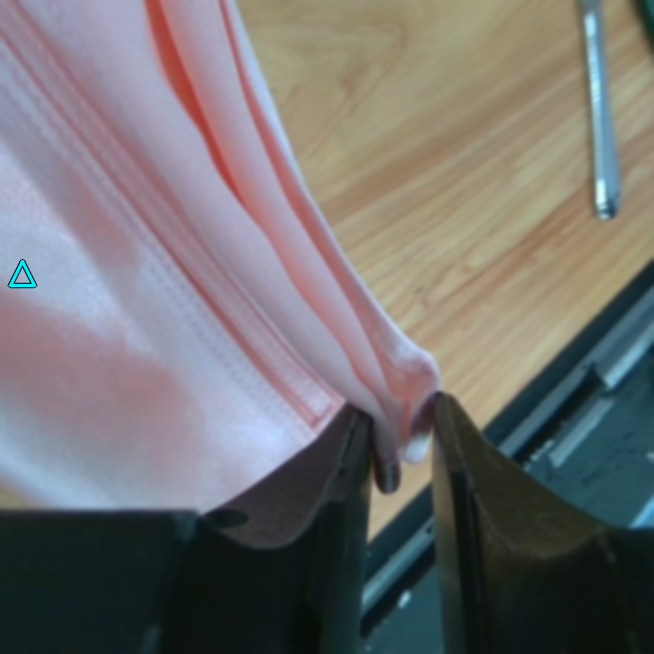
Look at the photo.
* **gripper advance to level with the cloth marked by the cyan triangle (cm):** 2.2
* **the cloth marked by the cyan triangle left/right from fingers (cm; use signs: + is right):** -9.4
